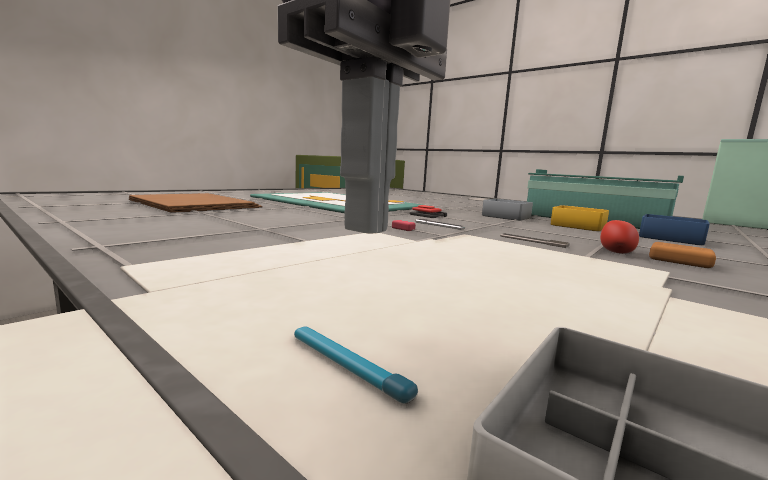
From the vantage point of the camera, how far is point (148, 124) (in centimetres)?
213.3

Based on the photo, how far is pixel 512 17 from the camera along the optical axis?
2.311 meters

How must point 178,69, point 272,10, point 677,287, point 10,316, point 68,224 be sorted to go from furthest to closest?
point 272,10 > point 178,69 > point 10,316 > point 68,224 > point 677,287

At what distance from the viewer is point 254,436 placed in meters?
0.167

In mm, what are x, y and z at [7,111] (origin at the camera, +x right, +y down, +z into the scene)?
(-1770, -604, 1691)

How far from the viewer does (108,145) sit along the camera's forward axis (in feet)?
6.574

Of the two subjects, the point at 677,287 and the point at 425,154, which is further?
the point at 425,154

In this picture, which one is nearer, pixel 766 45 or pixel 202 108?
pixel 766 45

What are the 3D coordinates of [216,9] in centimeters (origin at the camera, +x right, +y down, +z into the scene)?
(-107.7, -148.2, 231.2)

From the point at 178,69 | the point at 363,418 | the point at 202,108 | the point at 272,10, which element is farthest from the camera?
the point at 272,10

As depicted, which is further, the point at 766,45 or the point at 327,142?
the point at 327,142

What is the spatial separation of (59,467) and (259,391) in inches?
3.31

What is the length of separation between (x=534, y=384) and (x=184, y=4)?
2792mm

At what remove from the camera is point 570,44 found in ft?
6.966

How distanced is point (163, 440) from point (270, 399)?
0.051 m

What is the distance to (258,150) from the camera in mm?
2700

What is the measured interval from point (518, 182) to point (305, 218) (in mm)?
1922

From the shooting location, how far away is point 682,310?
368mm

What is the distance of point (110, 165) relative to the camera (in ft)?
6.646

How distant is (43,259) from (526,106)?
2.478m

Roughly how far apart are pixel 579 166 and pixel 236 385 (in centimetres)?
239.3

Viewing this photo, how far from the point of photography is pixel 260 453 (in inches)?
6.20

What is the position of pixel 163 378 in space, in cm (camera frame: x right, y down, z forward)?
(-12.7, 7.9, 20.6)
